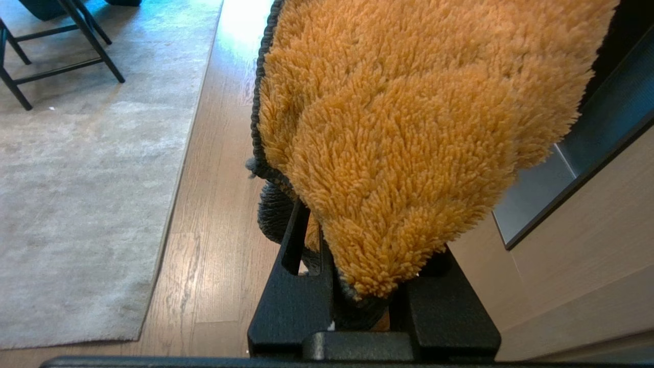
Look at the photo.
Question: Identify whichever of the spot at (100, 253) and the spot at (168, 145) lies farther from the camera. Answer in JSON.
Answer: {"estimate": "spot at (168, 145)"}

Question: Please determine how far apart the spot at (100, 253) and the spot at (252, 274) are. Measure in inches. Roughly is fine. Answer in JSON.
Answer: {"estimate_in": 20}

Question: The spot at (63, 70) or the spot at (49, 337): which one is farther away from the camera? Answer in JSON.
Answer: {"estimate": "spot at (63, 70)"}

Question: depth check: the spot at (119, 137) vs the spot at (252, 274), which is farther
Answer in JSON.
Answer: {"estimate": "spot at (119, 137)"}

Question: Now find how far the spot at (119, 137) is from the spot at (63, 70). Measure in inches. Roughly is fine. Answer in JSON.
Answer: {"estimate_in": 17}

Question: Distance of the spot at (608, 179) from the lens? Measure in inches. Roughly is fine. Answer in JSON.
Answer: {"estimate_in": 20}

